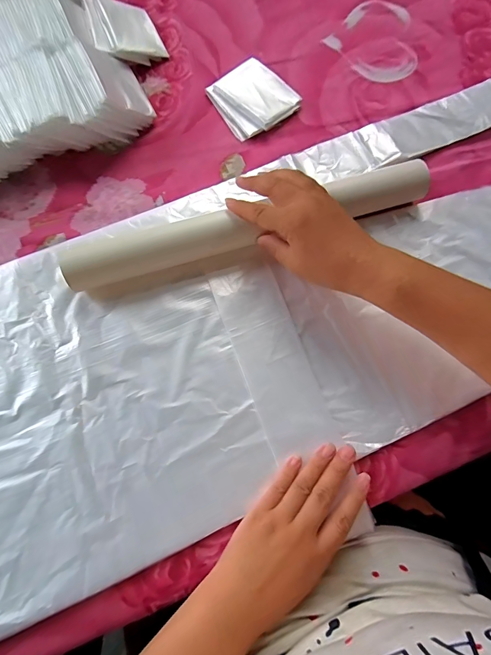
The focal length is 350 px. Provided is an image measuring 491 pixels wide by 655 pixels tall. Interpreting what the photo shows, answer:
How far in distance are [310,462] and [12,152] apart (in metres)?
0.410

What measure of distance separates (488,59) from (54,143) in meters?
0.513

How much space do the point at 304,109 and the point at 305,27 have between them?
12.4cm

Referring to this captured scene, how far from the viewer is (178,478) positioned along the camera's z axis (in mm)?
300

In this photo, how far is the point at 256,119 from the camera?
0.389 meters

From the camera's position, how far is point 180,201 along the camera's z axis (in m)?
0.365

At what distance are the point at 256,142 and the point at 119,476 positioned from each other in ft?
1.213

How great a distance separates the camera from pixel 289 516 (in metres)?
0.268

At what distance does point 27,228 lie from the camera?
0.357 meters

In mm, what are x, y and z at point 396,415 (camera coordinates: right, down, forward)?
(138, 80, 316)

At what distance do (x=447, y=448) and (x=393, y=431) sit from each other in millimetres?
55

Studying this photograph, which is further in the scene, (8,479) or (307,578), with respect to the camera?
(8,479)

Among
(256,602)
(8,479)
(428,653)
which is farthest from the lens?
(8,479)

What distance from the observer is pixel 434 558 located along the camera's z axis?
31.2cm

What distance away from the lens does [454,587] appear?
0.289 m

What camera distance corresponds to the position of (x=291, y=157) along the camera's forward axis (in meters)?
0.378

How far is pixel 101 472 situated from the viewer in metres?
0.302

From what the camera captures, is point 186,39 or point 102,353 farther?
point 186,39

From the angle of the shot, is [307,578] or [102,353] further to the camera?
[102,353]

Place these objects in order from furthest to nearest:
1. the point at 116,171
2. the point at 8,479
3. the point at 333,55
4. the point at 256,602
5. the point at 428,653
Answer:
the point at 333,55 > the point at 116,171 > the point at 8,479 > the point at 256,602 > the point at 428,653

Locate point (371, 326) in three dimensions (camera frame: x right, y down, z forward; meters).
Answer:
(0.123, 0.000, 0.338)

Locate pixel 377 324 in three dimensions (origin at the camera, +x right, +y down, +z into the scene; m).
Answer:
(0.128, -0.003, 0.338)

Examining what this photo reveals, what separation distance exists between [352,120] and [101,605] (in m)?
0.542
